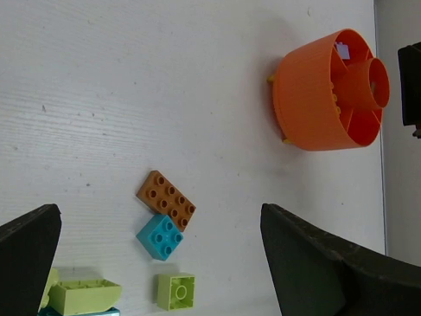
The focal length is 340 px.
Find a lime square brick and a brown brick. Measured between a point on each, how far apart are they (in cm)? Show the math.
Lime square brick: pixel (177, 291), depth ~ 32.1 cm
Brown brick: pixel (166, 199), depth ~ 33.4 cm
Gap in the image plane ~ 8.7 cm
Depth gap = 33.4 - 32.1 = 1.3 cm
Distance = sqrt(gap in the image plane**2 + depth gap**2) = sqrt(8.7**2 + 1.3**2) = 8.8 cm
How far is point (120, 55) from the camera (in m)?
0.32
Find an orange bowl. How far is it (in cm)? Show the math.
Pixel: (311, 100)
Edges: (272, 98), (390, 83)
Apparent size = sqrt((390 - 272)**2 + (98 - 83)**2) = 119 px
Actual size ~ 14.8 cm
Distance = focal length * actual size / apparent size = 340 * 14.8 / 119 = 42.3 cm
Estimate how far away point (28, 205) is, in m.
0.26
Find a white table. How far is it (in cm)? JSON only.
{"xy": [65, 65], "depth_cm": 28.8}
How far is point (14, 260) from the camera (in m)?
0.11
